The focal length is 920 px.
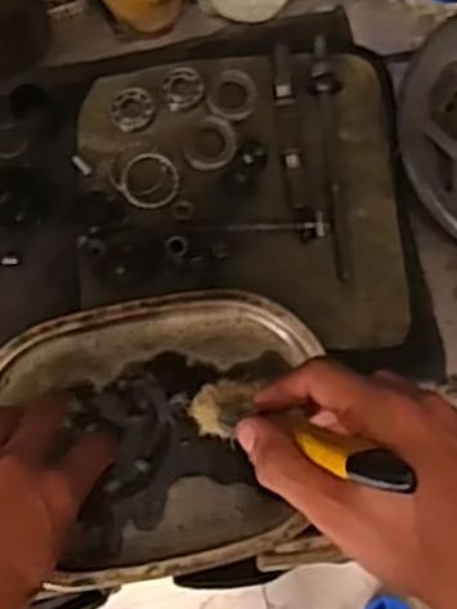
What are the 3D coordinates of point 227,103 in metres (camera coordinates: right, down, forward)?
(-0.001, -0.139, 0.626)

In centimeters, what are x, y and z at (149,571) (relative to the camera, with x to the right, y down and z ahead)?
(-4.4, 14.8, 53.7)

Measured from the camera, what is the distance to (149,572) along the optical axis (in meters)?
0.537

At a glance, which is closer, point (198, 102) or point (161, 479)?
point (161, 479)

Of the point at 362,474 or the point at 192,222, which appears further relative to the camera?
the point at 192,222

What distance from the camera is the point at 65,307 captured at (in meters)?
0.601

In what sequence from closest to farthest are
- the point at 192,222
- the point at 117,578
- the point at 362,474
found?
the point at 362,474, the point at 117,578, the point at 192,222

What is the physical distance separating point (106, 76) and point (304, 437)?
1.033ft

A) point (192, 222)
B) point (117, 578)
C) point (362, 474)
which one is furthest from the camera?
point (192, 222)

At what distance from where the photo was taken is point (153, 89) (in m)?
0.629

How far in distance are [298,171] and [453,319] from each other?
142mm

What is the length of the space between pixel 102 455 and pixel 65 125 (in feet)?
0.774

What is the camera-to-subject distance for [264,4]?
638mm

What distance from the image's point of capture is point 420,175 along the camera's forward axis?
0.597 m

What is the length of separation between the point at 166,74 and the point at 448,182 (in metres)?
0.206

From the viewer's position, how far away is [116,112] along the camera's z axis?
2.060ft

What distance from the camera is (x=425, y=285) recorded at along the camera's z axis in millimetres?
612

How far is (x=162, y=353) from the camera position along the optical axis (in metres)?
0.578

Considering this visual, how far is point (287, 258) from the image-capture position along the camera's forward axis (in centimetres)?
60.6

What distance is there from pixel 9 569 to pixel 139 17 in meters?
0.372

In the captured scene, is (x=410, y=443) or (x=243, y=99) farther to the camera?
(x=243, y=99)

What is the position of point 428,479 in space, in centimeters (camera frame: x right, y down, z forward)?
(8.8, 7.7, 42.2)

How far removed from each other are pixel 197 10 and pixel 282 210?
164mm
